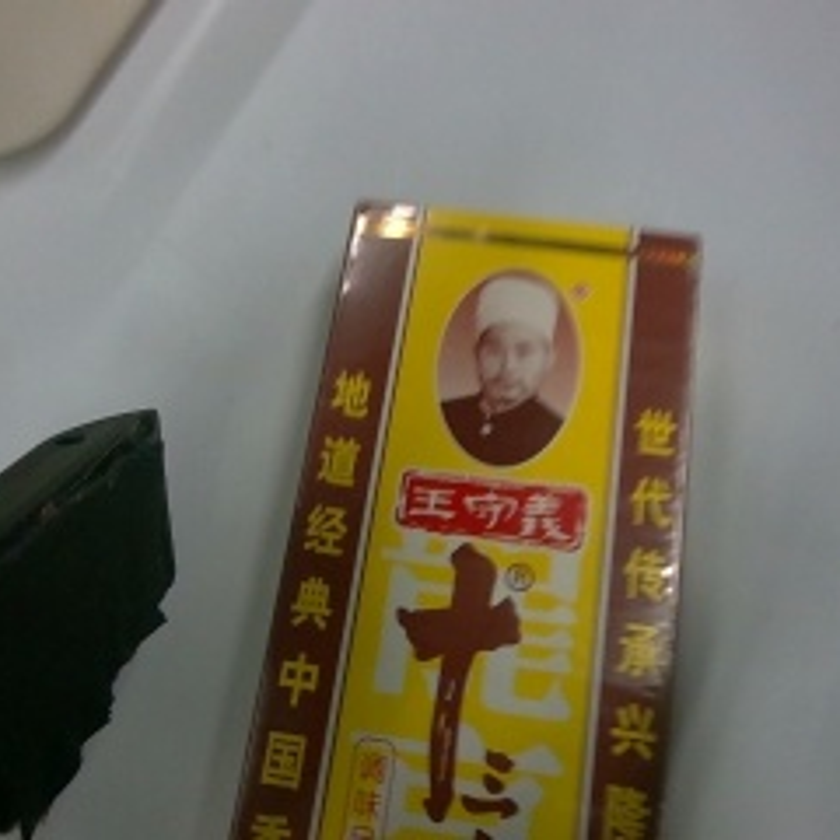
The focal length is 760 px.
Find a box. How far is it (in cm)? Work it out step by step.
Pixel: (463, 715)
Endpoints: (294, 518), (676, 559)
Apparent span = √((676 − 294)² + (559 − 518)²) = 384 px
Actual span ≈ 5.7 cm
Distance = focal length × actual span ÷ apparent span = 760 × 5.7 ÷ 384 = 11.3 cm
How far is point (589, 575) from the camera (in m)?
0.110
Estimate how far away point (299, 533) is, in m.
0.114
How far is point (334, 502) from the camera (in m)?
0.115
